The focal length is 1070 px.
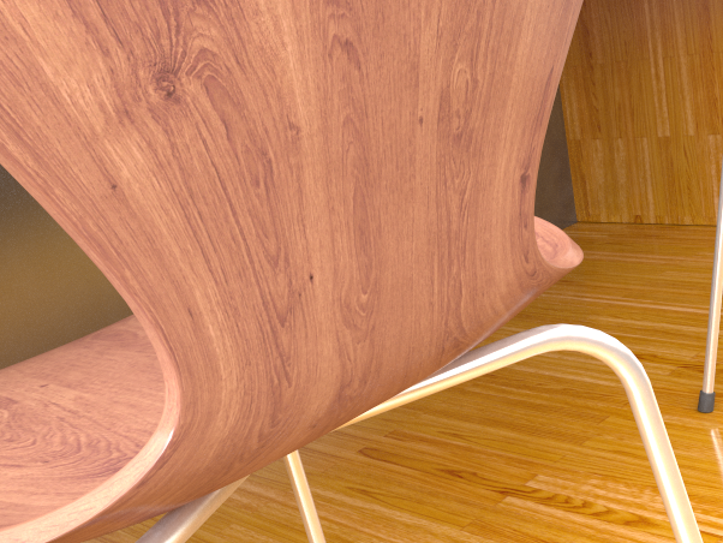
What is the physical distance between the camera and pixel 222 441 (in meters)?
0.34

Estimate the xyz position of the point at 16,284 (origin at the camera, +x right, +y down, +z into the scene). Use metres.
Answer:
(-0.43, 0.02, 1.33)

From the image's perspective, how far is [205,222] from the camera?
315mm

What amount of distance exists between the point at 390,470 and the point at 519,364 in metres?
0.32

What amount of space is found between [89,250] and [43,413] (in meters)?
0.21

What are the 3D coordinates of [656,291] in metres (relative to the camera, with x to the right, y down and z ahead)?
(0.46, 0.03, 1.66)

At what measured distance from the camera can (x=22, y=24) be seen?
0.26 metres

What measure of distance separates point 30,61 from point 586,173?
1.92 meters

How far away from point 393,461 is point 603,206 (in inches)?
40.9

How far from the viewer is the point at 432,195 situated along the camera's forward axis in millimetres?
384

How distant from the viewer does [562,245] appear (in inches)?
19.9

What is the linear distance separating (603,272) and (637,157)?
0.32 m

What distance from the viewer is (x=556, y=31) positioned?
42cm

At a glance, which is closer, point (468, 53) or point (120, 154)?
point (120, 154)

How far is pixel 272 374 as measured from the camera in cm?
35

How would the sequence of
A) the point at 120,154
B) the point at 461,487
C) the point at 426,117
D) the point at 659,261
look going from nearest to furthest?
the point at 120,154 < the point at 426,117 < the point at 461,487 < the point at 659,261

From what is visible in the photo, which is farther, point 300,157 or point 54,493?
point 54,493

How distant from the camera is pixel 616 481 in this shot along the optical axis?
1095mm

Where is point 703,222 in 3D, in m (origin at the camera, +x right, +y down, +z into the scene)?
(0.62, -0.09, 1.96)

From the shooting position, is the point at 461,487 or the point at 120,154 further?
the point at 461,487

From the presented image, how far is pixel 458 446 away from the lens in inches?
48.9

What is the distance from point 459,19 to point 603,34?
1.71 metres

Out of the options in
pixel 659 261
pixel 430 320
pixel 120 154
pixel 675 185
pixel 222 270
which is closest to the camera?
pixel 120 154
